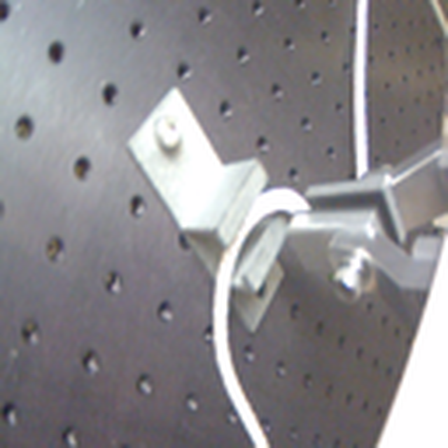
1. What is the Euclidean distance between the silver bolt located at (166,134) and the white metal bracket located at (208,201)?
26 millimetres
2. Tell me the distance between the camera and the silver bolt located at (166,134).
142 millimetres
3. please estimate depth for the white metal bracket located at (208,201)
150 millimetres
